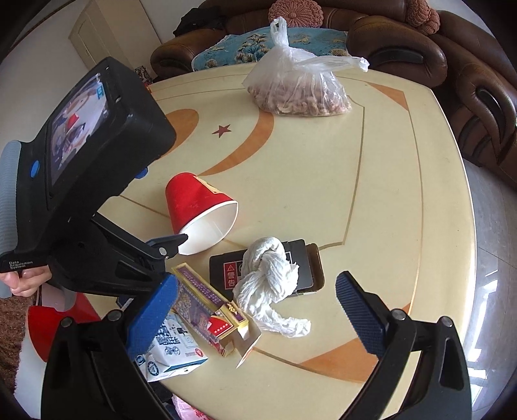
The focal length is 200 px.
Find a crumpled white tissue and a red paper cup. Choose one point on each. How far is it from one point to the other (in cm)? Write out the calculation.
Crumpled white tissue: pixel (268, 278), depth ≈ 14.8 cm
Red paper cup: pixel (194, 207), depth ≈ 20.4 cm
Offset across the image ≈ 9.5 cm
Depth offset = 20.4 - 14.8 = 5.6 cm
Straight-line distance = √(offset across the image² + depth offset²) = √(9.5² + 5.6²) = 11.0 cm
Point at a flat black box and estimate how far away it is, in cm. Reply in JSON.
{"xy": [307, 262], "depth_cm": 17.5}
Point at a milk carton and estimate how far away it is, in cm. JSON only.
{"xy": [171, 349], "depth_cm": 13.8}
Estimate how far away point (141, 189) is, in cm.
32.6
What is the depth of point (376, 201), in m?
0.212
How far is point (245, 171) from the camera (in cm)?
28.1
